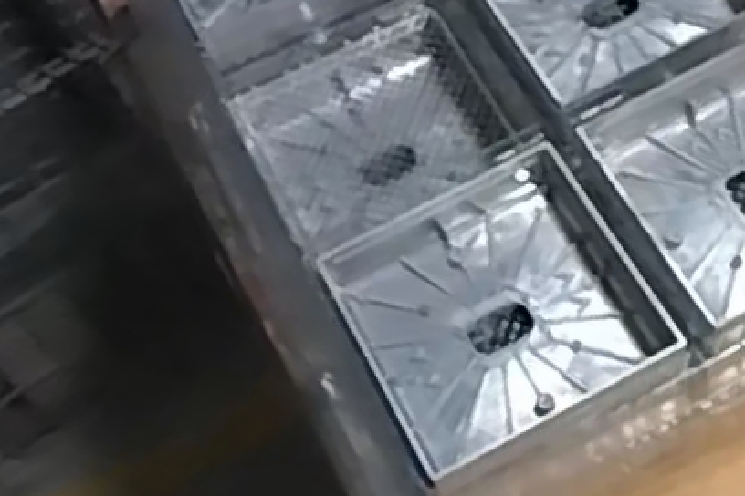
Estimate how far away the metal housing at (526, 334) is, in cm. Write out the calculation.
Opposite edges: (376, 383), (622, 250)
Actual span ≈ 13.6 cm
Apparent span = √((622 - 376)² + (383 - 250)²) = 280 px
Focal length ≈ 1200 px
Distance from the camera = focal length · actual span / apparent span = 1200 · 13.6 / 280 = 58.3 cm
